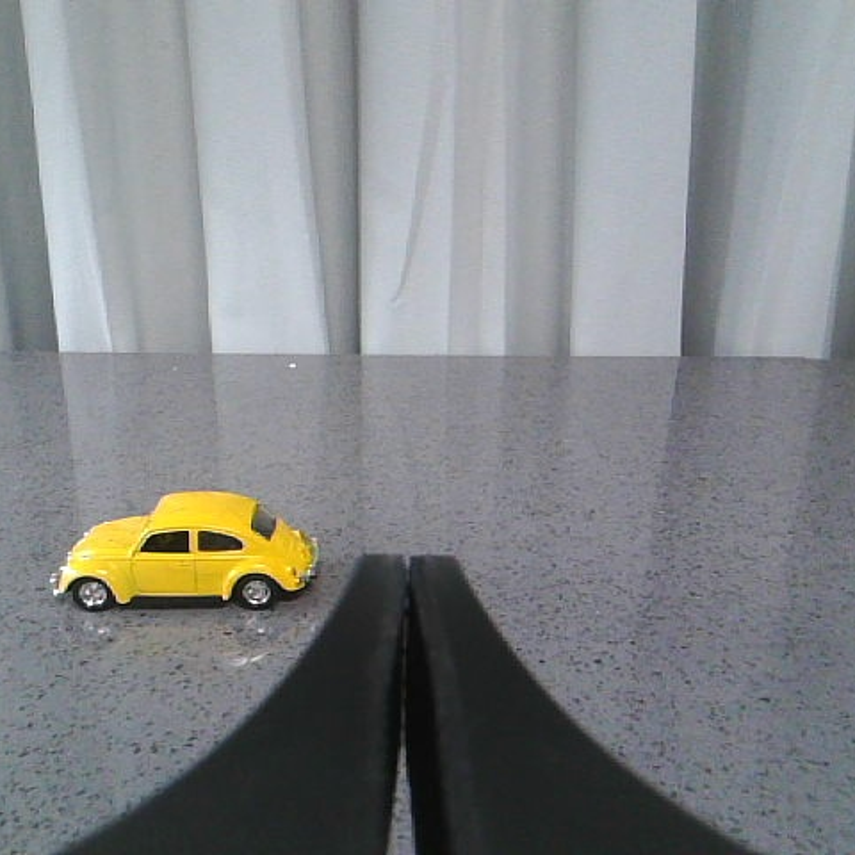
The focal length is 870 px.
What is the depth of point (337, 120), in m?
0.713
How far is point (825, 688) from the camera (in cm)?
32.5
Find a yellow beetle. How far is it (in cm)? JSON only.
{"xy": [207, 544], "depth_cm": 36.6}
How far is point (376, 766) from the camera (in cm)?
6.8
